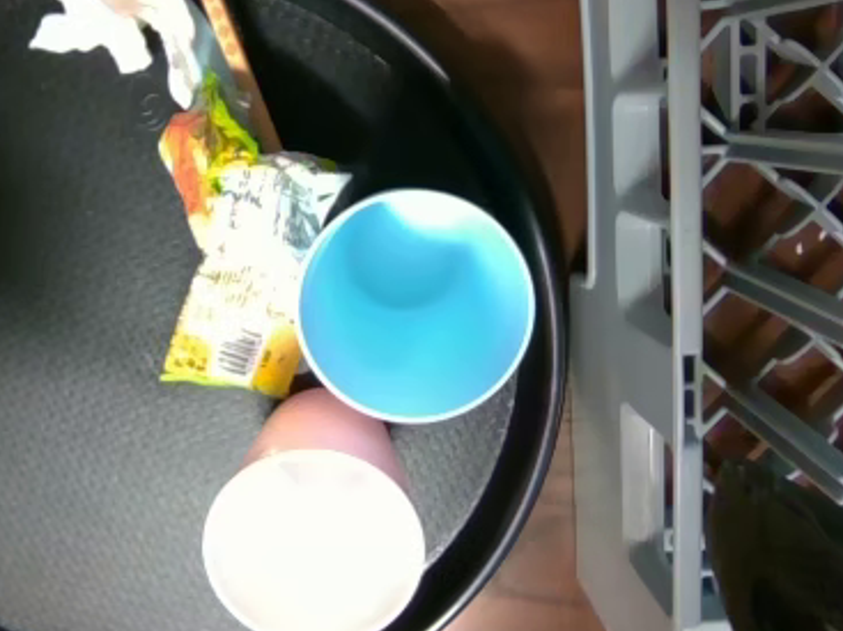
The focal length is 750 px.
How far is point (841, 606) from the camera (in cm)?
7.2
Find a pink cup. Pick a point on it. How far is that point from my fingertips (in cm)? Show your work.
Where the fingertips would meet: at (326, 527), depth ≈ 9.5 cm
Pink cup: at (313, 531), depth ≈ 25.7 cm
Ahead = object depth - fingertip depth = 25.7 - 9.5 = 16.2 cm
Right of the fingertips ≈ -0.5 cm
Down from the fingertips ≈ 6.1 cm
Distance = sqrt(ahead^2 + right^2 + down^2) = sqrt(16.2^2 + (-0.5)^2 + 6.1^2) = 17.3 cm
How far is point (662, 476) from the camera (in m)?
0.265
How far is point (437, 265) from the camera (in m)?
0.309
